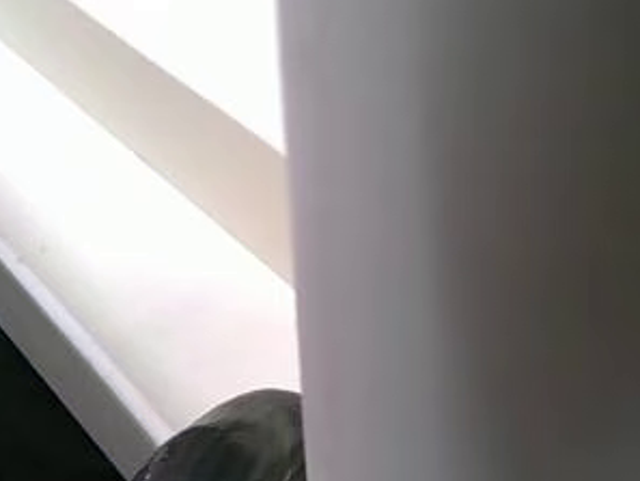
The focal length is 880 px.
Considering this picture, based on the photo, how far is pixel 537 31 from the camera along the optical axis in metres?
0.047

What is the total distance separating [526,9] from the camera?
4.7cm

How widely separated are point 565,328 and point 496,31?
0.018m

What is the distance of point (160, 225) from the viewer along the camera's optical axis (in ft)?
0.609

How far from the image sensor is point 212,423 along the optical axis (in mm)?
74

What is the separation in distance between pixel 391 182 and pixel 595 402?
19mm

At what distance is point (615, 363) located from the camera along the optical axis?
5.0cm

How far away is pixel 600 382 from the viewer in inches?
2.01

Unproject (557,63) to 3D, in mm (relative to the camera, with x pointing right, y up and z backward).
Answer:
(13, 10, -47)

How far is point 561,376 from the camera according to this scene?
0.052m

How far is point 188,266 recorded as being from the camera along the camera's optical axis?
174 millimetres

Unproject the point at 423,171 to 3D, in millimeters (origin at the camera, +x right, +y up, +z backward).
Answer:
(6, 4, -53)

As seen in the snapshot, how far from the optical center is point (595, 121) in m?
0.047

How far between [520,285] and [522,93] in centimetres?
1.1

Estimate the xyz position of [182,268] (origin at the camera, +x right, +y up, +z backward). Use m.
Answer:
(-0.026, -0.006, -0.174)

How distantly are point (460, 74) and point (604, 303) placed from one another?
0.051 feet
